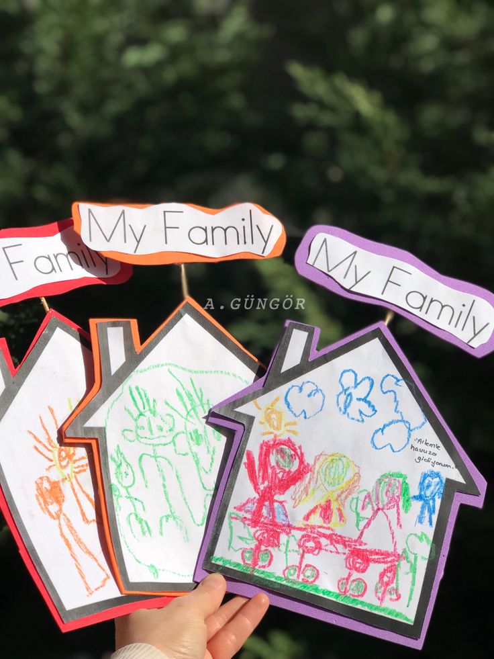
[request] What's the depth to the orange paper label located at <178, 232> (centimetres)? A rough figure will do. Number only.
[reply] 72
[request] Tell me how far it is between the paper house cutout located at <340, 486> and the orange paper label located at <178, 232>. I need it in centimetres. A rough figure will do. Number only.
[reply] 22
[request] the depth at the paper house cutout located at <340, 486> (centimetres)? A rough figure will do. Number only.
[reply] 71
